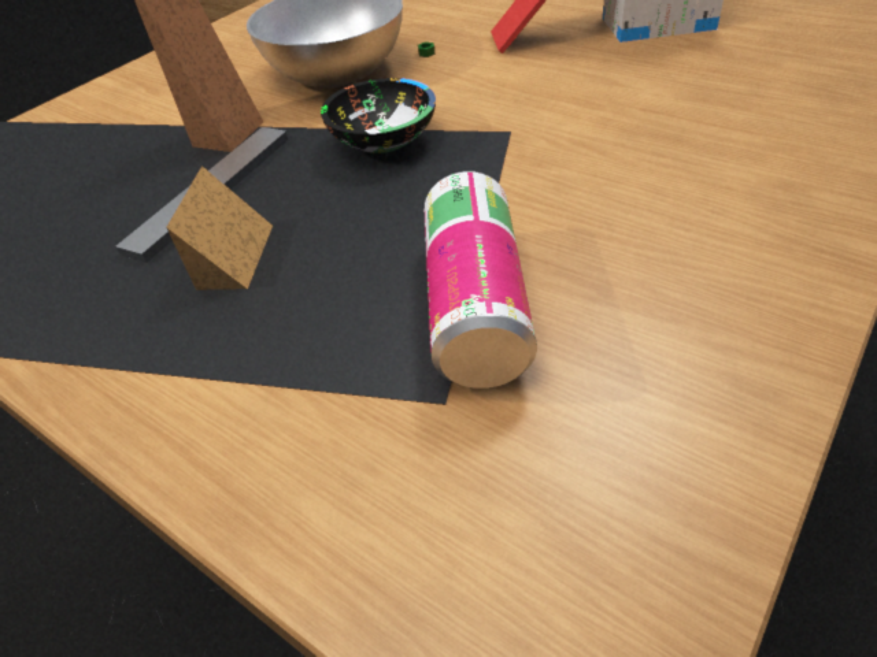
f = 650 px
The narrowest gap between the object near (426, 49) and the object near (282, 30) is 28 millimeters.
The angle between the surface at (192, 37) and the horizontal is 75°.
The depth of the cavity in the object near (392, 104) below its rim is 27 millimeters.
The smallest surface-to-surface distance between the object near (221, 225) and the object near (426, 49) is 286 millimeters.
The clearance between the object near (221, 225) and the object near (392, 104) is 88 millimeters.
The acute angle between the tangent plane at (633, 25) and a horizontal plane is 90°.
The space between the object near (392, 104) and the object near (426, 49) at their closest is 121 millimeters.
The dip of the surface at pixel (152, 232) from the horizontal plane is 1°.
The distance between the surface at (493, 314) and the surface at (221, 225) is 213 millimeters.
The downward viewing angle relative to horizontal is 45°.
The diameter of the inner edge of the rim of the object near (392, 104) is 81 millimeters.
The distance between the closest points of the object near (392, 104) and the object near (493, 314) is 96 millimeters.
